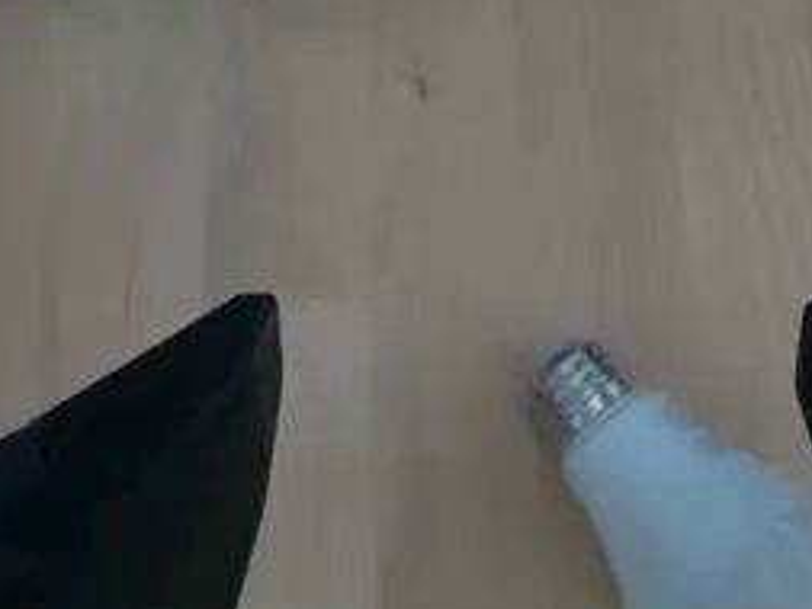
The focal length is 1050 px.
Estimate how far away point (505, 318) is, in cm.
27.4
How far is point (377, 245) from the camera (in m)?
0.277
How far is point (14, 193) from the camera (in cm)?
27.3
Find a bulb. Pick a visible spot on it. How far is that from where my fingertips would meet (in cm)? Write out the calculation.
Where the fingertips would meet: pixel (540, 337), depth ≈ 10.9 cm
Bulb: pixel (746, 604), depth ≈ 21.3 cm
Ahead = object depth - fingertip depth = 21.3 - 10.9 = 10.4 cm
Right of the fingertips ≈ 5.2 cm
Down from the fingertips ≈ 7.3 cm
Total distance = √(ahead² + right² + down²) = √(10.4² + 5.2² + 7.3²) = 13.7 cm
